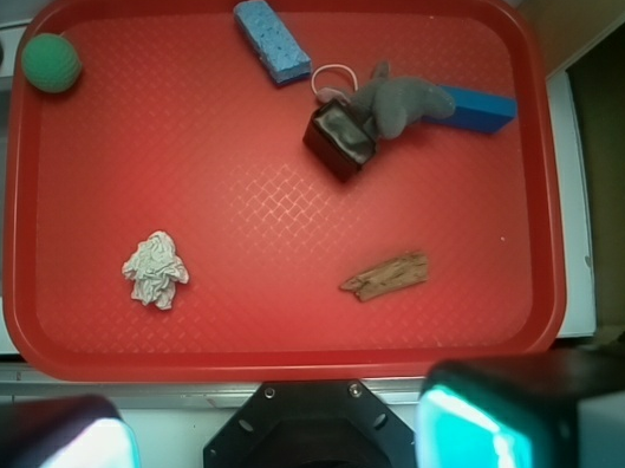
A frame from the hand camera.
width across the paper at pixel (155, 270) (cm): 3.6
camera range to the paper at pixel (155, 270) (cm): 25.5
